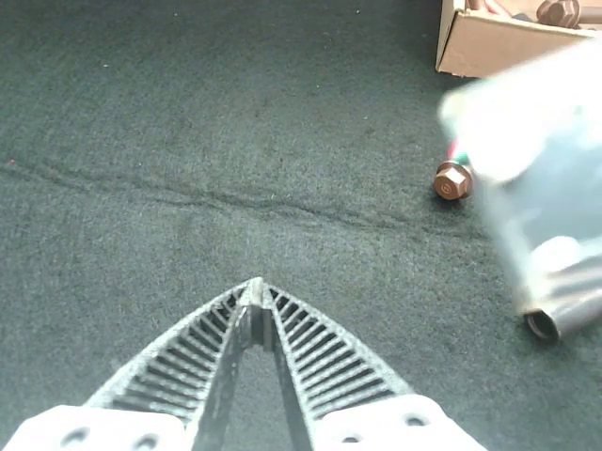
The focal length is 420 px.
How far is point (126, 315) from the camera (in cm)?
23.5
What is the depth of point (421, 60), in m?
0.355
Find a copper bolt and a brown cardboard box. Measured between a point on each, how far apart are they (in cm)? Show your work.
Copper bolt: pixel (452, 183), depth ≈ 26.5 cm
Brown cardboard box: pixel (482, 42), depth ≈ 32.7 cm
Offset across the image ≈ 12.2 cm
Depth offset = 32.7 - 26.5 = 6.2 cm
Distance = √(offset across the image² + depth offset²) = √(12.2² + 6.2²) = 13.7 cm
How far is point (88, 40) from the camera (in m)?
0.386
